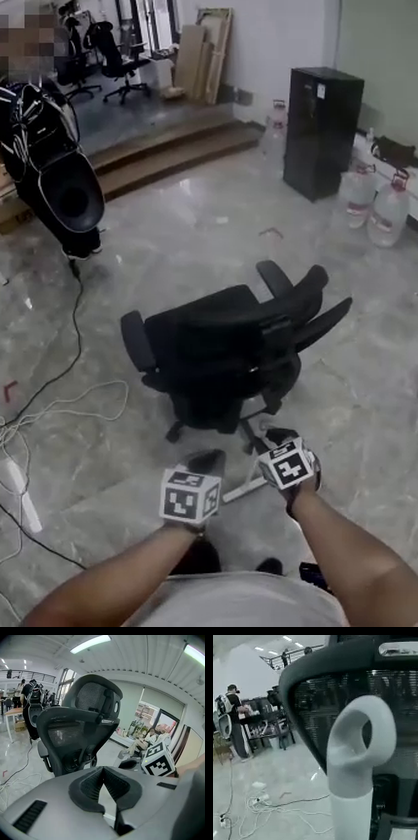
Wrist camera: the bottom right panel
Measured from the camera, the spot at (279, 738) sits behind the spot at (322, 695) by one hundred thirty-one inches.
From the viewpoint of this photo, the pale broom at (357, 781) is three inches away.
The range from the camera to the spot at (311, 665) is ten inches.
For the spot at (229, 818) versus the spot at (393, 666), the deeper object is the spot at (229, 818).
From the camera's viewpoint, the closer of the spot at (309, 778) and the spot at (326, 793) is the spot at (326, 793).
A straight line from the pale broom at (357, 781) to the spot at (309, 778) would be seventy-eight inches long.
